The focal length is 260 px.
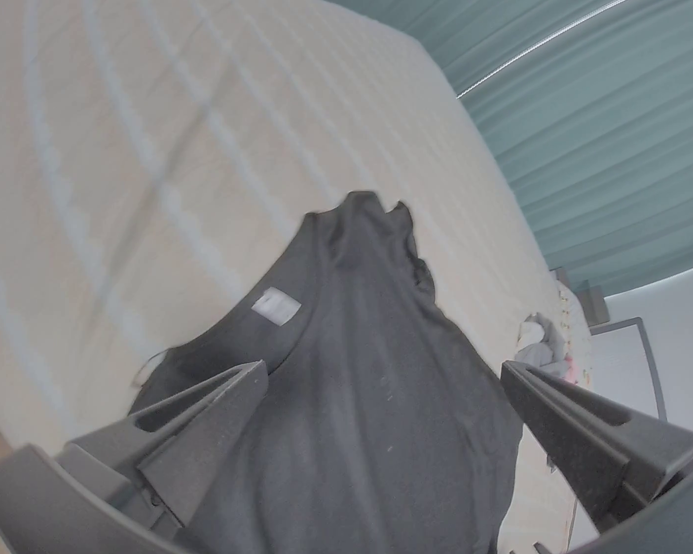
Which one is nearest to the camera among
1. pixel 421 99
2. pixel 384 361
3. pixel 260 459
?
pixel 260 459

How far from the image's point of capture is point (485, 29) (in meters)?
0.821

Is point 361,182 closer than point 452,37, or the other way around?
point 361,182

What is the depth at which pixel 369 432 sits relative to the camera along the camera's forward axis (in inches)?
9.37

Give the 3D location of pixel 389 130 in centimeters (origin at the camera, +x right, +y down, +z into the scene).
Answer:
(7.4, -26.9, 41.9)

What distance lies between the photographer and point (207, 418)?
0.214 ft

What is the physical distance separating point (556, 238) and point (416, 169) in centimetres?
150.7

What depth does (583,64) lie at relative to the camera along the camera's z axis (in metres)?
0.649

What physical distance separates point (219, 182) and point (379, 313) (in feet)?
0.680

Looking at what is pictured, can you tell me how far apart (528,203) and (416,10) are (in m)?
1.356

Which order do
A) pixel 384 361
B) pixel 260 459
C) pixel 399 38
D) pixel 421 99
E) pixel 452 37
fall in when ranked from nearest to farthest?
pixel 260 459 → pixel 384 361 → pixel 421 99 → pixel 399 38 → pixel 452 37

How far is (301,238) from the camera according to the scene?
9.76 inches

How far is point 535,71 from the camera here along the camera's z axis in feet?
2.699

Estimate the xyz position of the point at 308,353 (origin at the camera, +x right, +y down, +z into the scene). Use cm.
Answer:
(-3.4, 6.7, 22.3)

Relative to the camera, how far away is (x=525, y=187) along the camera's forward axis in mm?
1238

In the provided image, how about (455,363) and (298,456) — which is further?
(455,363)

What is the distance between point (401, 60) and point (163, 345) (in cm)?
89.3

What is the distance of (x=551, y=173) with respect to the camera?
1.103 meters

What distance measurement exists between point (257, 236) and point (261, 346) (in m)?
0.094

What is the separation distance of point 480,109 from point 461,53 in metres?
0.338

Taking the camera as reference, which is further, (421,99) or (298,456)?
(421,99)

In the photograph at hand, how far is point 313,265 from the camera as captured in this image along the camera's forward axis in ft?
0.803

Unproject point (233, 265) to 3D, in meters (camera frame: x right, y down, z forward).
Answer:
(-0.094, -0.008, 0.206)
